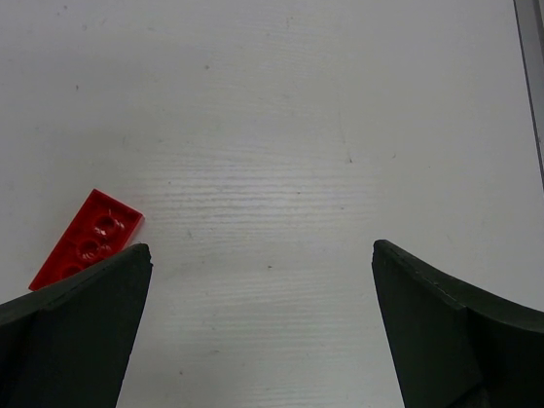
Quick sanity check: the point at (470, 204) more than 50 centimeters out from the camera? Answer yes or no.
=> No
which is nearer, the point at (243, 176) or the point at (525, 204)
=> point at (243, 176)
Of the point at (402, 61) and the point at (158, 155), which lies nearer to the camera?
=> point at (158, 155)
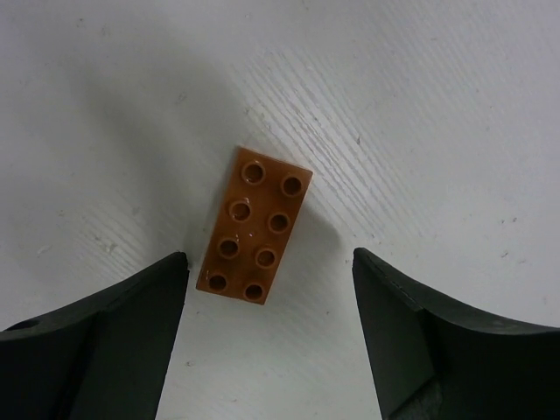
Quick sanity check: the point at (370, 79) more than 20 centimeters out from the camera? Answer yes or no.
=> No
Of the point at (347, 381) and the point at (331, 112), which lies nearer to the camera?
=> point at (331, 112)
